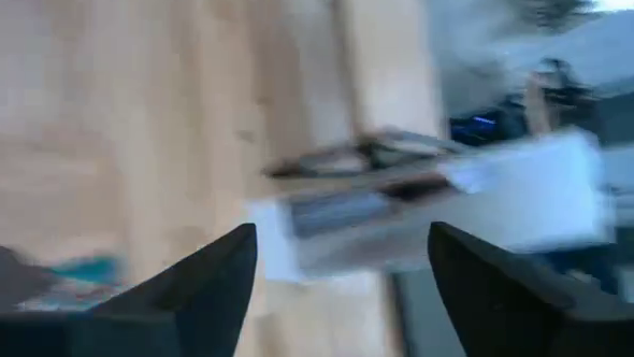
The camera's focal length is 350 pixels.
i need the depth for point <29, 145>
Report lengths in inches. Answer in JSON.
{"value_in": 10.1}

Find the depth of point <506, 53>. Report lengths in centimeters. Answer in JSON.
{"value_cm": 371.0}

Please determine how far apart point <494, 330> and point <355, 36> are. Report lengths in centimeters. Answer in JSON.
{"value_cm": 32.1}

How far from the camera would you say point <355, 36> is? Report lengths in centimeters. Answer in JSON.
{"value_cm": 34.6}

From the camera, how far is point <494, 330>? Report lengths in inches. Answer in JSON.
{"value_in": 3.0}

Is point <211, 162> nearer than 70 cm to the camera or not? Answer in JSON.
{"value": true}

